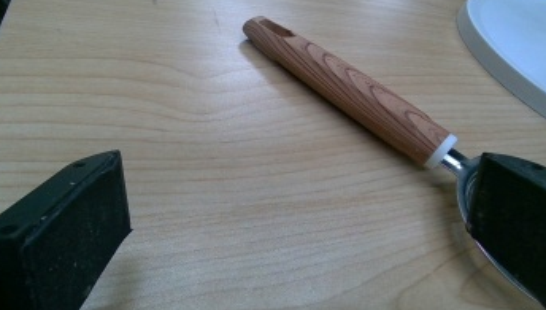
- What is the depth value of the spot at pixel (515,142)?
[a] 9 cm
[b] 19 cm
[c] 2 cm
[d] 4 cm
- [b] 19 cm
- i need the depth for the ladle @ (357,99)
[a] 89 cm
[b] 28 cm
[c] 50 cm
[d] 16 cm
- [d] 16 cm
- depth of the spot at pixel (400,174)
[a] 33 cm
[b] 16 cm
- [b] 16 cm
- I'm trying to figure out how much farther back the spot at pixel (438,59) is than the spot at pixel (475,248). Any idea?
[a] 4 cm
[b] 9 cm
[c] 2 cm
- [b] 9 cm
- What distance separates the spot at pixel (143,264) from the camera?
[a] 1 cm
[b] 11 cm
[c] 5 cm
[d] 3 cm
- [b] 11 cm
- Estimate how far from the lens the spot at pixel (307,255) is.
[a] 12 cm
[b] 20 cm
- [a] 12 cm
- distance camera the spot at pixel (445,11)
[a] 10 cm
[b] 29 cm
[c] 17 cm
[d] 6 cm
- [b] 29 cm
